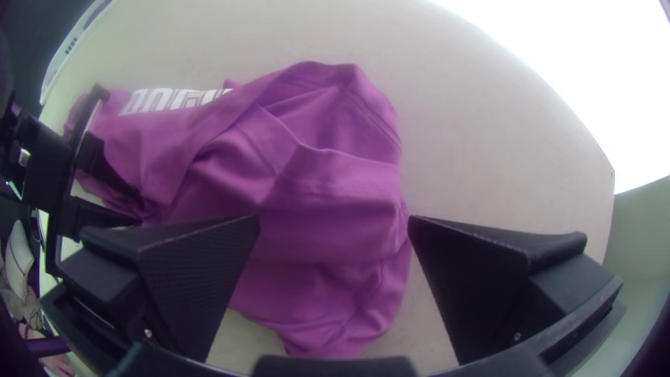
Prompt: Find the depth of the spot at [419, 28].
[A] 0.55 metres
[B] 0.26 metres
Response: [B] 0.26 metres

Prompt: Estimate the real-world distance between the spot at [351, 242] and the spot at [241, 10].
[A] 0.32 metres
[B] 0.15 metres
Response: [A] 0.32 metres

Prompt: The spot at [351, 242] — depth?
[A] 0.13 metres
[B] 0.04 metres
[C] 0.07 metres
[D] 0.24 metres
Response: [A] 0.13 metres

